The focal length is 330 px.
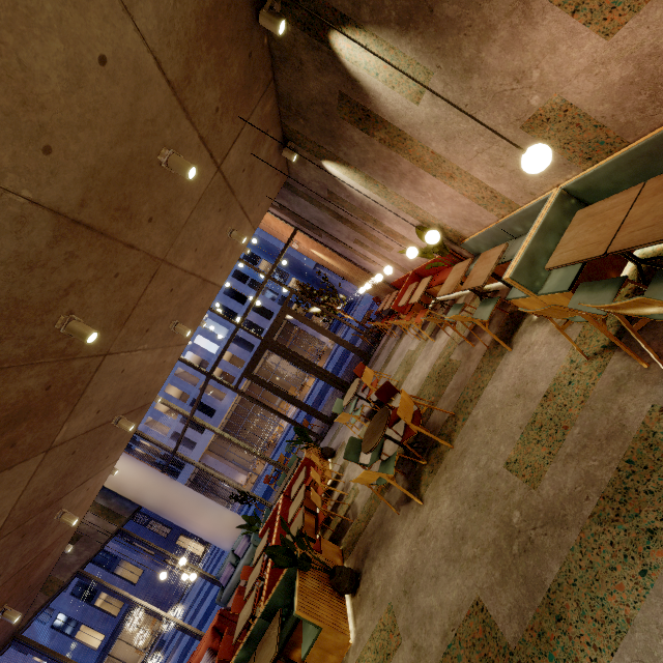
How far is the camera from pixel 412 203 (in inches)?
229

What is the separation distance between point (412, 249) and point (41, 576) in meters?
10.0

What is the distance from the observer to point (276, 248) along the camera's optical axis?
36500 millimetres

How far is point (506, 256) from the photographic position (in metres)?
4.88

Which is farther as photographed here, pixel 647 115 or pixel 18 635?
pixel 18 635

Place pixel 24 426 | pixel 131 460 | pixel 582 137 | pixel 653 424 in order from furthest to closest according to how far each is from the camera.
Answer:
pixel 131 460 > pixel 24 426 > pixel 582 137 > pixel 653 424

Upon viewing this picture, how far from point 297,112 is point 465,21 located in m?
3.08

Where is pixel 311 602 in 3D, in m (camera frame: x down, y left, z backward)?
(3.45, 0.26, -4.22)

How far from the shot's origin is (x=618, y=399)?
261 cm

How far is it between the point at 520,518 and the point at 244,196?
602 cm

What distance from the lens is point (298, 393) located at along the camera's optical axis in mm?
32906

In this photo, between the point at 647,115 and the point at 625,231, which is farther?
the point at 647,115

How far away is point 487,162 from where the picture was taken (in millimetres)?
3965

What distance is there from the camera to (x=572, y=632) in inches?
81.5

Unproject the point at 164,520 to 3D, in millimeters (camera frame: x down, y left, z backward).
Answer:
(24131, 21355, -42312)

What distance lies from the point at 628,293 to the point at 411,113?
2981mm

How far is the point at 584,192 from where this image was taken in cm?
348

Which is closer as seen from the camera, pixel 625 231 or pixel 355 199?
pixel 625 231

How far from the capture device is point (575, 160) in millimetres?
3303

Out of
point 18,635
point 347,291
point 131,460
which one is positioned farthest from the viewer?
point 347,291

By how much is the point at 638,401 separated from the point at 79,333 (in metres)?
4.94

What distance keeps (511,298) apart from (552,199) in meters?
1.16

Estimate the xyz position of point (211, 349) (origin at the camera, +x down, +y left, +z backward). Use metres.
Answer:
(2.34, 15.45, -42.81)
